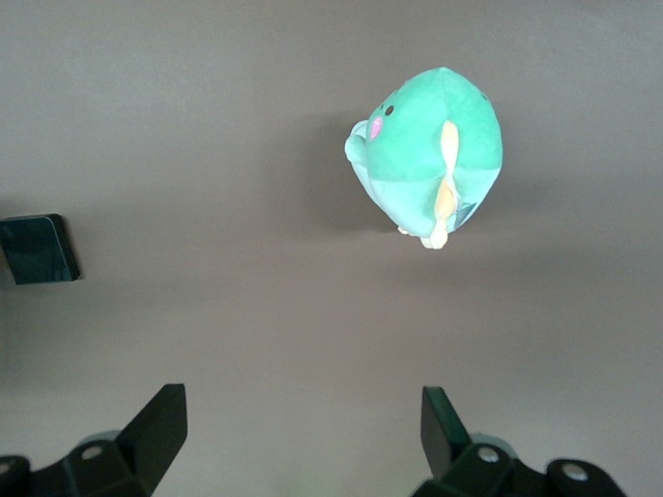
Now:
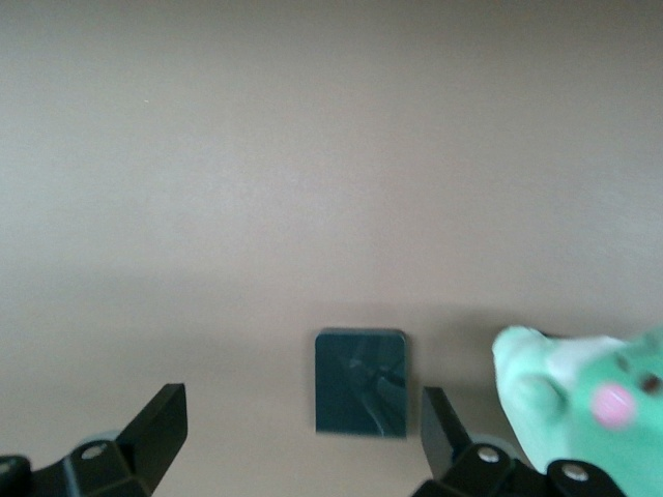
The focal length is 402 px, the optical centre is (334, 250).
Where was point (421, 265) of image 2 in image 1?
[292, 88]
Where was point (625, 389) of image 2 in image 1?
[380, 117]
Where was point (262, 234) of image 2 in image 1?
[168, 82]
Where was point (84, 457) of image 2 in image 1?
on the gripper
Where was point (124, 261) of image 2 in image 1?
[58, 124]
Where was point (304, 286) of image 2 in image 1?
[210, 119]
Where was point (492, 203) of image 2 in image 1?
[336, 30]
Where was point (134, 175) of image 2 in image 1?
[40, 45]
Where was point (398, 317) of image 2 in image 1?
[283, 130]
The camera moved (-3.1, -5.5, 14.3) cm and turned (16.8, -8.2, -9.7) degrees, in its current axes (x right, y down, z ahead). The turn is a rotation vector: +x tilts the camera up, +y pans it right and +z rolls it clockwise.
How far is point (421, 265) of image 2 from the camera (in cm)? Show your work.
Match in image 1: (292, 88)
Lens distortion: small
With the camera's turn undone = (292, 88) rotated by (-16.8, 8.2, 9.7) degrees = (367, 214)
Disparity in x = 367 − 421 = -54 px
Pixels from centre = 367 − 334 = 33 px
Depth = (focal length × move right − pixels from centre × move ahead) / disparity = (402 × (-3.1) − 33 × 14.3) / (-54) = (-1246.2 − 471.9) / (-54) = -1718.1 / (-54) = 31.8 cm
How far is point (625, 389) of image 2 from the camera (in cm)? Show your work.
Match in image 1: (380, 117)
Lens distortion: small
With the camera's turn undone = (380, 117) rotated by (-16.8, 8.2, 9.7) degrees = (448, 251)
Disparity in x = 448 − 625 = -177 px
Pixels from centre = 448 − 334 = 114 px
Depth = (focal length × move right − pixels from centre × move ahead) / disparity = (402 × (-3.1) − 114 × 14.3) / (-177) = (-1246.2 − 1630.2) / (-177) = -2876.4 / (-177) = 16.3 cm
